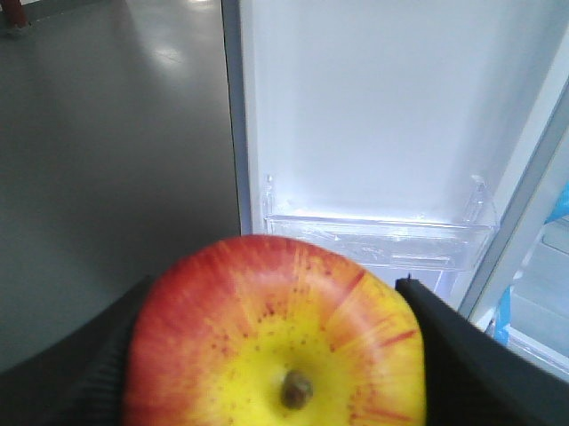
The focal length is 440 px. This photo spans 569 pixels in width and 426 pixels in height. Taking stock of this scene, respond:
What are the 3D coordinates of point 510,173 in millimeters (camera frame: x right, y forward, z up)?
(269, 528, 31)

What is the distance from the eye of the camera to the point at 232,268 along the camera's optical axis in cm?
9.2

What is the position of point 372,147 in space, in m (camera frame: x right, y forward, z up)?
(0.108, 0.540, 0.064)

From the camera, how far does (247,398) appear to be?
0.271ft

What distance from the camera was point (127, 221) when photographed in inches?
64.47

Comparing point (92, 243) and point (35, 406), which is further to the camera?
point (92, 243)

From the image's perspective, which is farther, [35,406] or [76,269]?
[76,269]

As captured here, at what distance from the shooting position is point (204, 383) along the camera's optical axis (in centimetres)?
8.0

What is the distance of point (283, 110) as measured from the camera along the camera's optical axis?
504 mm

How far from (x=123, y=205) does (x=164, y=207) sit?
6.53 inches

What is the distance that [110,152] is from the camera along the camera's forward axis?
6.514ft

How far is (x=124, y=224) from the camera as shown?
162.2 cm

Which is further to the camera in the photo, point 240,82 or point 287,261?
point 240,82

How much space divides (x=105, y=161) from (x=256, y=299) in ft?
6.601

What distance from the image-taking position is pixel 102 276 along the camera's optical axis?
1.446 meters

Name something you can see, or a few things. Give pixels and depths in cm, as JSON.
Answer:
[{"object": "door bin", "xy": [378, 235], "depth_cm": 57.7}]

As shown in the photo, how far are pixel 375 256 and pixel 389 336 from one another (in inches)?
19.55

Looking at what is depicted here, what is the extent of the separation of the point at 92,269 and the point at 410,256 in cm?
121.9
